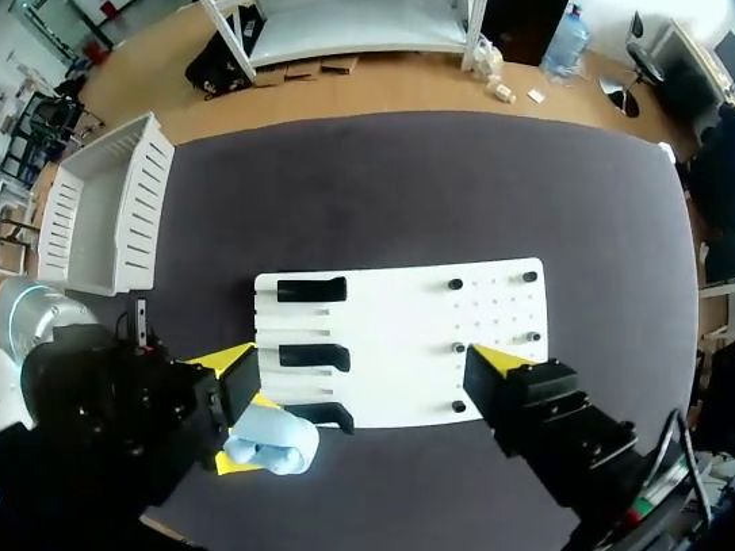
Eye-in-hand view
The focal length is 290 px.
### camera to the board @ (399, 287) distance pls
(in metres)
0.27 metres

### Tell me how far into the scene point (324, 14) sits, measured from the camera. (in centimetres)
105 centimetres

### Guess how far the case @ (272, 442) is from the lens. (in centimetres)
11 centimetres

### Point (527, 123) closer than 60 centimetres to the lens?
yes

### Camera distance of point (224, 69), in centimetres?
107 centimetres

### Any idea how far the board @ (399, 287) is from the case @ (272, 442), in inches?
7 inches

